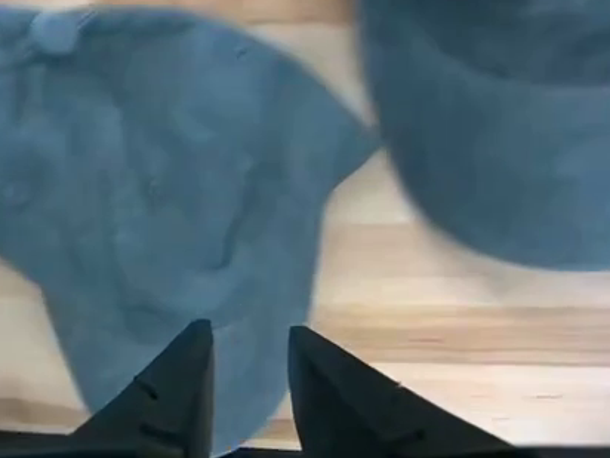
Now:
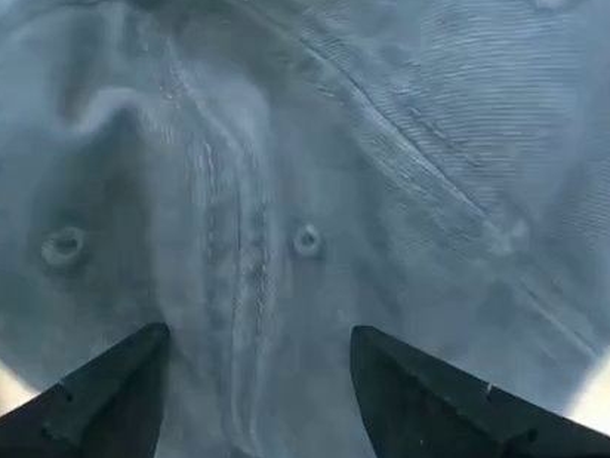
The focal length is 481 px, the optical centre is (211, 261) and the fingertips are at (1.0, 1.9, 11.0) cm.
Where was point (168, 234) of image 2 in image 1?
[77, 182]
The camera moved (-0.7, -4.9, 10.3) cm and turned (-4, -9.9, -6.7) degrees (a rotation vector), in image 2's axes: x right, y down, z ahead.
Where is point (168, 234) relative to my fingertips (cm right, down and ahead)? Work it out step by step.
Match in image 1: (77, 182)
Lens distortion: small
Corrected for the turn = (77, 182) rotated by (4, 9.9, 6.7) degrees = (174, 140)
Disparity in y = 140 - 234 = -94 px
Pixels from centre = 140 - 261 = -121 px
Depth = (focal length * move down - pixels from centre * move ahead) / disparity = (481 * (-4.9) - (-121) * 10.3) / (-94) = (-2356.9 - (-1246.3)) / (-94) = -1110.6 / (-94) = 11.8 cm
Right of the camera = (x - centre x) * depth / focal length = (168 - 211) * 11.8 / 481 = -1.1 cm
Down from the camera = (y - centre y) * depth / focal length = (234 - 261) * 11.8 / 481 = -0.7 cm
Offset = (right, down, depth) - fingertips = (-1.1, -0.7, 11.8) - (1.0, 1.9, 11.0) = (-2.1, -2.6, 0.8) cm
Between the fingers? no
